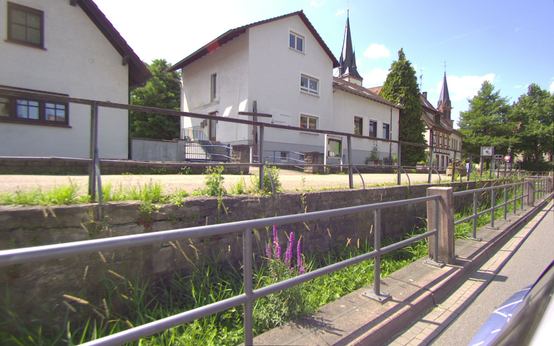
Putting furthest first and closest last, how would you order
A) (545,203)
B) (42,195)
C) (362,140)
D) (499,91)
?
(499,91), (362,140), (545,203), (42,195)

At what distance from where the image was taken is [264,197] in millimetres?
3736

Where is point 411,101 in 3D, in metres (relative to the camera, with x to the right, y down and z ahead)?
(14.63, -7.00, 30.40)

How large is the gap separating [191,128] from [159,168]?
47.9ft

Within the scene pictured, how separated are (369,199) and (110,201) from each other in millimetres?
4128

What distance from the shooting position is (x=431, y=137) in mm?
34621

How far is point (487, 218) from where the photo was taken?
8.01m

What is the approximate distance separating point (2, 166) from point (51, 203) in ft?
16.1

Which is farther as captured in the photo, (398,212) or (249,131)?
(249,131)

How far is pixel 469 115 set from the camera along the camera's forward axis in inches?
1948

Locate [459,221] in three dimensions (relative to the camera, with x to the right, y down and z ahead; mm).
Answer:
(5019, 1342, 7716)

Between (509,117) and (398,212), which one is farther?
(509,117)

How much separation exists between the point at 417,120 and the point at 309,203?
31.2m

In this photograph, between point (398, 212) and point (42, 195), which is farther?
point (398, 212)

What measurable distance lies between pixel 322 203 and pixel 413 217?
3270 millimetres

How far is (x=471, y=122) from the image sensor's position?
47705mm

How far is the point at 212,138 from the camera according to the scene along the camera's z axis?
2002cm

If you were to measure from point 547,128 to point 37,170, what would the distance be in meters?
59.5

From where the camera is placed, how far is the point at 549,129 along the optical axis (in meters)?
43.0

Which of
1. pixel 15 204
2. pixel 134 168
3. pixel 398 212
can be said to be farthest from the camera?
pixel 134 168

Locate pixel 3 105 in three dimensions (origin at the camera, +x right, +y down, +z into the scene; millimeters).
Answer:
(-9024, -2060, 9578)

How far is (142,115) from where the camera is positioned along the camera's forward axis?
3107cm

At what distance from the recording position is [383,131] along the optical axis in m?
27.8
